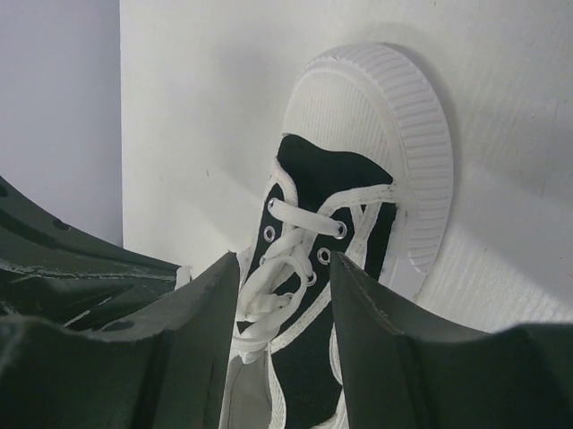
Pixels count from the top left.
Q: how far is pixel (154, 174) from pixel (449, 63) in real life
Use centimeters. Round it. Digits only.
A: 40
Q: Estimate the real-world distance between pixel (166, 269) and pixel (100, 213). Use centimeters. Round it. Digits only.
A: 56
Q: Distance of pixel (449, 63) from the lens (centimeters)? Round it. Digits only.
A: 16
